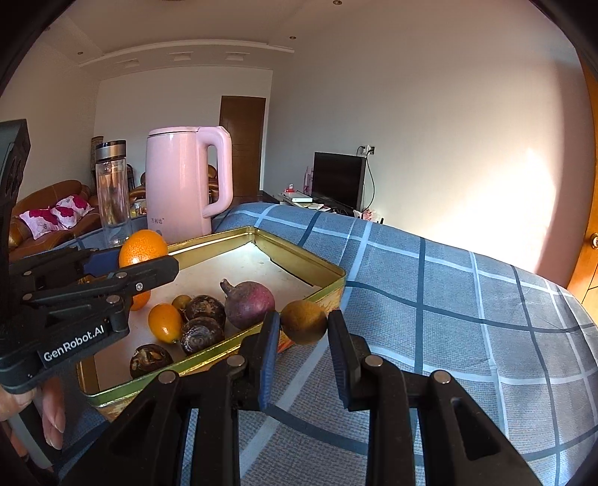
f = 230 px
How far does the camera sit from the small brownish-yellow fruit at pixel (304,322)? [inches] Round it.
Around 5 in.
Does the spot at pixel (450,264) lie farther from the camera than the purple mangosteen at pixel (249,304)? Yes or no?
Yes.
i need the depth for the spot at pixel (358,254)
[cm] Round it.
Around 37 cm.
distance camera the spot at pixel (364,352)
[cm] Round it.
Around 8 cm.
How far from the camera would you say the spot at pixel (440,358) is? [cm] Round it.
Around 20 cm.
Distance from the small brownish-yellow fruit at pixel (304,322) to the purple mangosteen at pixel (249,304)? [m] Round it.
Around 0.10 m.
